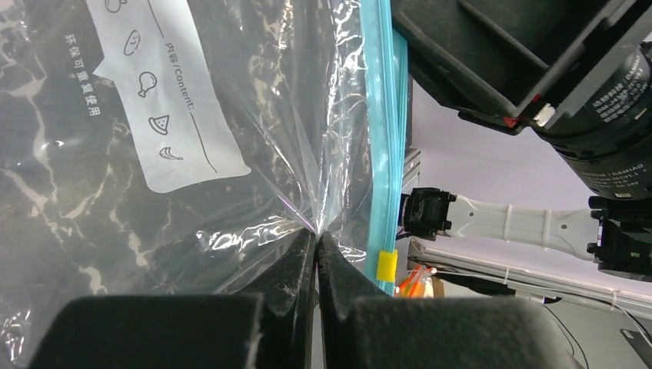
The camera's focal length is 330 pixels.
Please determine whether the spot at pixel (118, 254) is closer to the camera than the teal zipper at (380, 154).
No.

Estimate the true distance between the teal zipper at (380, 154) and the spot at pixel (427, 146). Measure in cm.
75 cm.

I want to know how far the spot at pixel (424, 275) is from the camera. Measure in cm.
88 cm.

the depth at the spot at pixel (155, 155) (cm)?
25 cm.

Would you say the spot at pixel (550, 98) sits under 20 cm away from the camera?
Yes.

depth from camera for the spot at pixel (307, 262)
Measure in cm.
10 cm.

